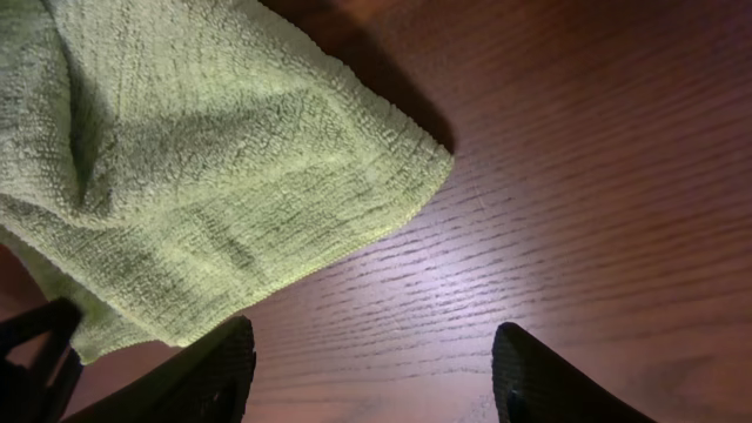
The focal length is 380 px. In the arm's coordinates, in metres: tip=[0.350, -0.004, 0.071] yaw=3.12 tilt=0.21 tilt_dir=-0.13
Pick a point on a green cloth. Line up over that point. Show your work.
Green cloth: at (209, 163)
Going straight down, the gripper lands at: (412, 213)
Error right in the picture ≈ -0.081 m
Error up in the picture ≈ 0.025 m
Picture right, in the arm's axes = (cos(yaw), sin(yaw)) = (cos(3.12), sin(3.12)) = (-1.000, 0.022)
Picture up, in the arm's axes = (-sin(yaw), cos(yaw)) = (-0.022, -1.000)
Move = error right · picture right + error up · picture up = -0.081 · (-1.000, 0.022) + 0.025 · (-0.022, -1.000) = (0.080, -0.027) m
Target = tip + move = (0.350, -0.004) + (0.080, -0.027) = (0.430, -0.031) m
Length of the move = √(0.080² + (-0.027)²) = 0.084 m
Lined up to begin with (within 0.02 m)? 0.084 ≥ 0.02, so no
